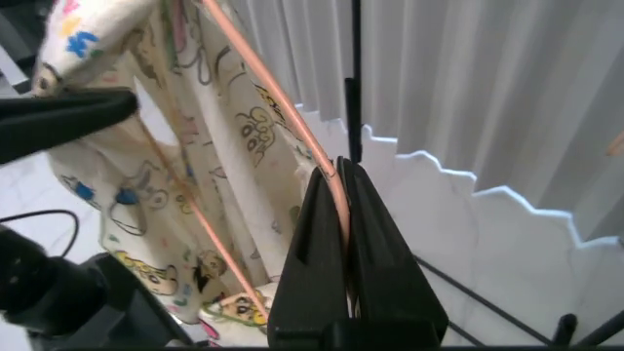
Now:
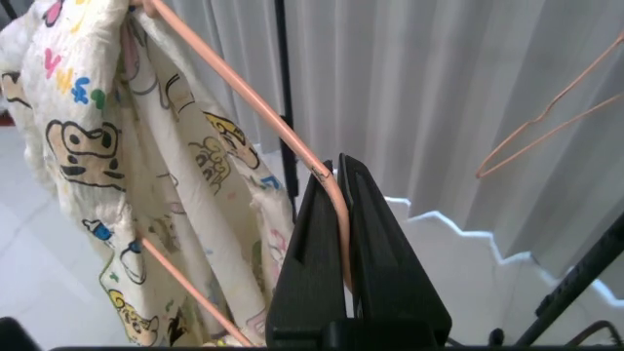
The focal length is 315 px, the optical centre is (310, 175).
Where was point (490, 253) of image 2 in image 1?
[567, 234]
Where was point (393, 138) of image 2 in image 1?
[461, 108]
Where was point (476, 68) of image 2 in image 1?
[570, 26]
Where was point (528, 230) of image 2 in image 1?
[619, 213]
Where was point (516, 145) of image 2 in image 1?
[613, 115]
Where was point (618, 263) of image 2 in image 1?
out of view
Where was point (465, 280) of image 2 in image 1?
[534, 261]
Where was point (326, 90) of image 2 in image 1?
[389, 57]
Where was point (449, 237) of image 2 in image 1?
[519, 214]
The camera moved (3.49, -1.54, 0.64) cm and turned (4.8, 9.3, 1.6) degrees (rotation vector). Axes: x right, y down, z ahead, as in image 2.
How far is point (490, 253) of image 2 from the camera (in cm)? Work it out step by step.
Same point in image 1: (567, 234)
Lens distortion: small
Corrected for the turn = (567, 234) rotated by (-4.8, -9.3, -1.6) degrees = (496, 248)
Parallax in x = 496 - 490 = 6 px, too small to triangulate
Estimated depth ≈ 134.9 cm
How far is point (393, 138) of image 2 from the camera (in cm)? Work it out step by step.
Same point in image 1: (461, 108)
Lens distortion: small
Corrected for the turn = (461, 108) rotated by (-4.8, -9.3, -1.6) degrees = (399, 135)
Parallax in x = 399 - 393 = 6 px, too small to triangulate
Estimated depth ≈ 139.8 cm
